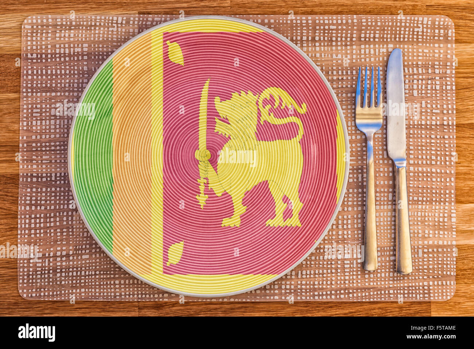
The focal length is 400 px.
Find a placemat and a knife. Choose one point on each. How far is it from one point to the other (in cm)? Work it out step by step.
Placemat: at (342, 245), depth ≈ 40.2 cm
Knife: at (398, 156), depth ≈ 39.8 cm
Offset across the image ≈ 10.5 cm
Depth offset = 40.2 - 39.8 = 0.4 cm
Straight-line distance = √(offset across the image² + depth offset²) = √(10.5² + 0.4²) = 10.5 cm
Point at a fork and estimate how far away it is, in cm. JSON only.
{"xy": [369, 127], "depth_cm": 40.0}
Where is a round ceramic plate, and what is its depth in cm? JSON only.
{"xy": [209, 156], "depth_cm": 39.9}
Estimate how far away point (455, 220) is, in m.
0.409
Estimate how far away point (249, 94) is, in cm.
39.4
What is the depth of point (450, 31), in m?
0.409
